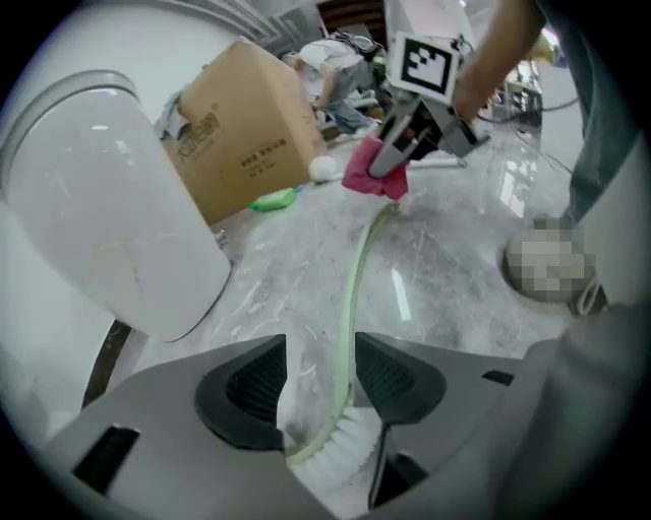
Depth check: is the spot at pixel (440, 333) in front of the spot at pixel (296, 370) from the camera's point of view? Yes or no?
Answer:
Yes.
Does the spot at pixel (276, 261) sit beyond the 0.47 metres mark from the camera? Yes or no?
Answer:
No.
Does the camera see the spot at pixel (369, 313) at a greater distance than the spot at pixel (353, 213)? Yes or no?
Answer:
No.
Depth estimate for the spot at pixel (363, 224), please. Round it.
Answer:
0.28 metres.
If I'm looking through this camera, how far away is the spot at pixel (337, 244)? Round it.
Answer:
0.27 metres.
How much is the distance from the spot at pixel (440, 333) to the spot at pixel (296, 370)? Round it.
Answer:
0.16 metres.
